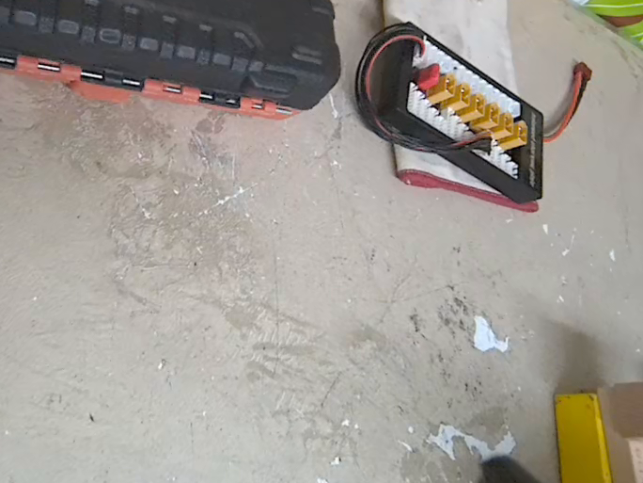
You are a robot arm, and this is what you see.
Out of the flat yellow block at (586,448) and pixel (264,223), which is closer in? Pixel (264,223) is nearer.
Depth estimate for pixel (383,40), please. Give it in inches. I'd estimate 16.9in.
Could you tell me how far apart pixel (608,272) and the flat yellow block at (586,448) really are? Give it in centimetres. Just about 14.9cm.
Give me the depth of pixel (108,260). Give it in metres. It's roughly 0.315m from the lens.
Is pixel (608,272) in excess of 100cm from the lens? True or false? false
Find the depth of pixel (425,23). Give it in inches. Maybe 19.0in.
